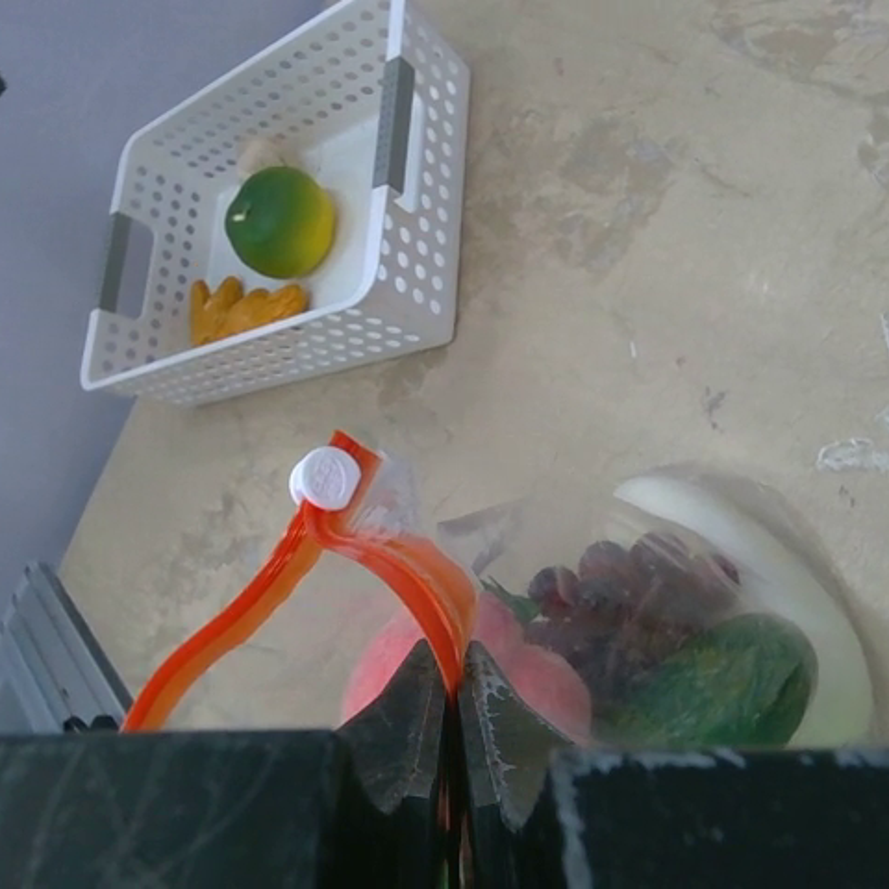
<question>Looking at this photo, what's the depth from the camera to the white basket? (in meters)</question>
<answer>0.545 meters</answer>
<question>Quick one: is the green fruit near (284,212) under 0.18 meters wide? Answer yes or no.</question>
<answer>Yes</answer>
